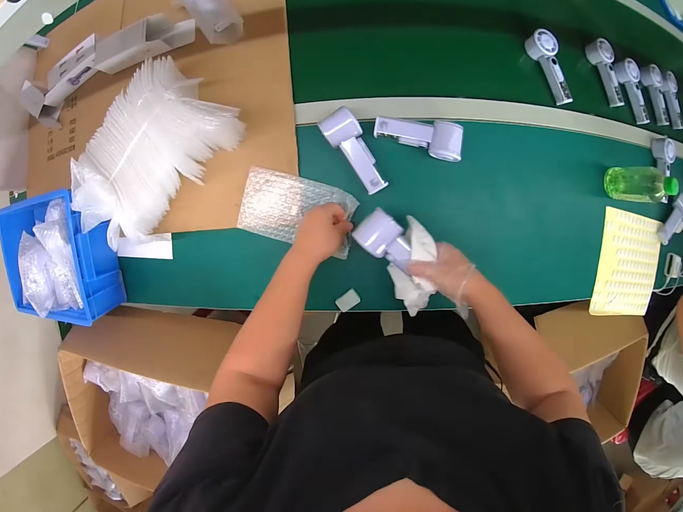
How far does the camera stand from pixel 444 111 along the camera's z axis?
0.51 metres

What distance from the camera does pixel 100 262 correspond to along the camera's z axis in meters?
0.55

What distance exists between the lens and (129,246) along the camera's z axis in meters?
0.63

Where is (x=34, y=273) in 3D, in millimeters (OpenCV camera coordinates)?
(-642, 39, 449)

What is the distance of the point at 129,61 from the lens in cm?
50.5

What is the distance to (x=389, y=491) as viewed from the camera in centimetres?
19.7

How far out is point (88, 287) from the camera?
20.23 inches

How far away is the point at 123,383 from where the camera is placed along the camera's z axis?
64.8cm

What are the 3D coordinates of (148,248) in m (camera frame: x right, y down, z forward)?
(-0.418, -0.018, 0.617)

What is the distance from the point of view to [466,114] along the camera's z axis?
1.676 ft

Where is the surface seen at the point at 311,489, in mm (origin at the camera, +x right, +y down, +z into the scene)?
(-16, 172, 193)

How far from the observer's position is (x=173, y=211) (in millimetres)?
592
